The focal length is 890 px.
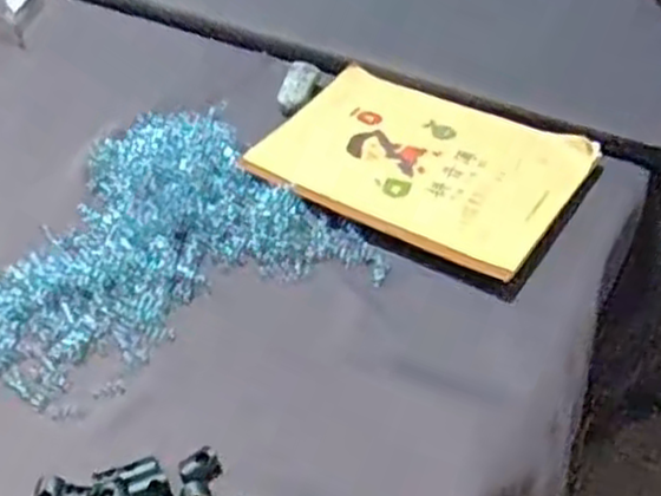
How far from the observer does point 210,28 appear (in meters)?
0.77

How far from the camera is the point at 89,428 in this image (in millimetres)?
491

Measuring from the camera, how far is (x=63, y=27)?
2.724 feet

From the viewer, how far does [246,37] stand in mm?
749

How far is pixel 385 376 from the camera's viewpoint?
50.3cm

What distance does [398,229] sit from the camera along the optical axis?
571 millimetres

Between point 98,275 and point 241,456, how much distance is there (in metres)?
0.16

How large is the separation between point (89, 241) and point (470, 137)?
0.27 metres

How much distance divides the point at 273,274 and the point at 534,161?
0.20 meters

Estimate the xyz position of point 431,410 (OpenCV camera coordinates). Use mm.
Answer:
(57, 90, 490)

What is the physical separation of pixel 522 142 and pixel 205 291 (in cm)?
24.2

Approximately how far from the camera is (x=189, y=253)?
576 mm

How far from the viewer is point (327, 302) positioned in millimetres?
546

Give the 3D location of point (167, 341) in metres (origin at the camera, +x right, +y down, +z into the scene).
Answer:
(-0.095, 0.055, 0.529)

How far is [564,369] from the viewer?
0.49m

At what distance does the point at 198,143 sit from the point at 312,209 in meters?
0.10

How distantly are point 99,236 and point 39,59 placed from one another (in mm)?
336

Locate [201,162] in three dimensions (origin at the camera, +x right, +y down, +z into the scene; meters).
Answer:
(-0.088, -0.059, 0.616)
